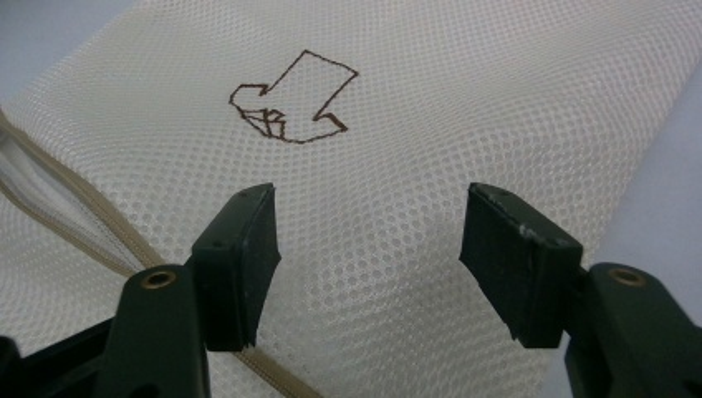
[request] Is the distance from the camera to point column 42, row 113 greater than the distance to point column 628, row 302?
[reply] yep
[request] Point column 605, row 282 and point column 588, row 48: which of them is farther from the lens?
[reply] point column 588, row 48
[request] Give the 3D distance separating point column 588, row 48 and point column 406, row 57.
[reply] 0.089 meters
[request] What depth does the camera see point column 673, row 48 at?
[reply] 0.173 meters
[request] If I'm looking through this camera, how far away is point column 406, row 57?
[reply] 0.187 meters
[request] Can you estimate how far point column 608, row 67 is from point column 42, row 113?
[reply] 0.272 meters
